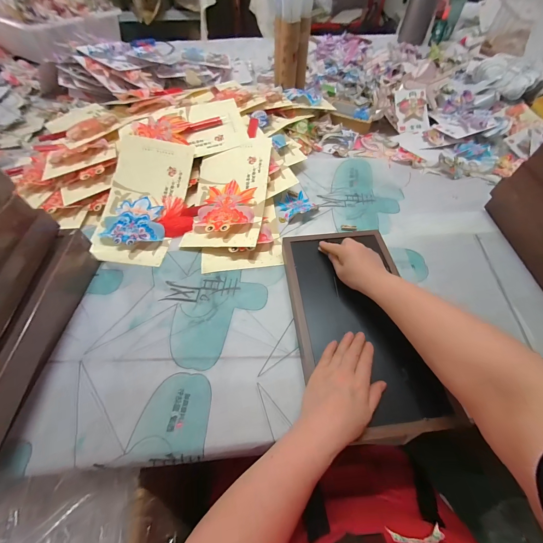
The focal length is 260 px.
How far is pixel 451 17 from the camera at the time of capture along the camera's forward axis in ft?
4.43

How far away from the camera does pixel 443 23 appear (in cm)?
133.1

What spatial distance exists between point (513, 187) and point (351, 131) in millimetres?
467

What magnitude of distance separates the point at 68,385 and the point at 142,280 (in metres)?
0.20

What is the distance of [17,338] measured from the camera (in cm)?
36.2

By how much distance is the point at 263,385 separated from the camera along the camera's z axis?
15.82 inches

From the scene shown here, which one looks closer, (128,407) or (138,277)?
(128,407)

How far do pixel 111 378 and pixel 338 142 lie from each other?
827 millimetres

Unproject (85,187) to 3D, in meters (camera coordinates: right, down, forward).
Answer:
(-0.451, -0.203, 0.620)

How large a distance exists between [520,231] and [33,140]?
1.32 metres

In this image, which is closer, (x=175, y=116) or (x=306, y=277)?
(x=306, y=277)

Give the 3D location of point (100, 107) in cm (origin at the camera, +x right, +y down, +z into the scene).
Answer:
(-56.1, -53.8, 84.1)

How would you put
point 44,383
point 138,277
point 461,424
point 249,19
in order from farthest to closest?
point 249,19 > point 138,277 > point 44,383 > point 461,424

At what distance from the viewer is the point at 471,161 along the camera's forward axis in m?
0.75

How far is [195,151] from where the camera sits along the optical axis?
642 millimetres

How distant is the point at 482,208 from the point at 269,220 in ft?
1.73

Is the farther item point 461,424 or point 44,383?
point 44,383

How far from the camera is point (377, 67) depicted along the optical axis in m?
1.03

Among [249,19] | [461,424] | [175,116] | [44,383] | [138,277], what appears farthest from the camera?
[249,19]

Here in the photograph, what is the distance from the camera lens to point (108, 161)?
2.114 ft

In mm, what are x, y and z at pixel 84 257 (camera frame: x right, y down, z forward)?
(-363, -26, 496)

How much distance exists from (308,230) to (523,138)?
0.73 metres

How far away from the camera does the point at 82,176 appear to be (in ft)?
1.99
